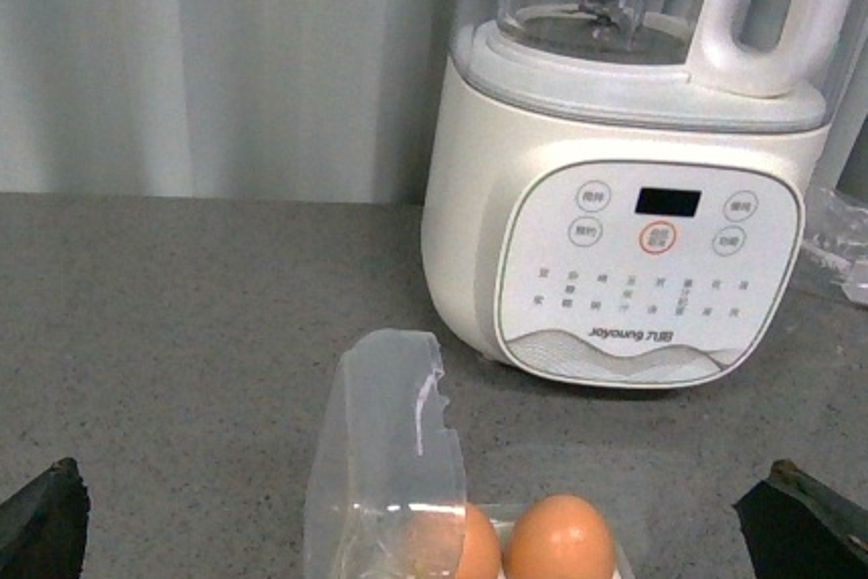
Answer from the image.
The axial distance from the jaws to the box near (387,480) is nine centimetres.
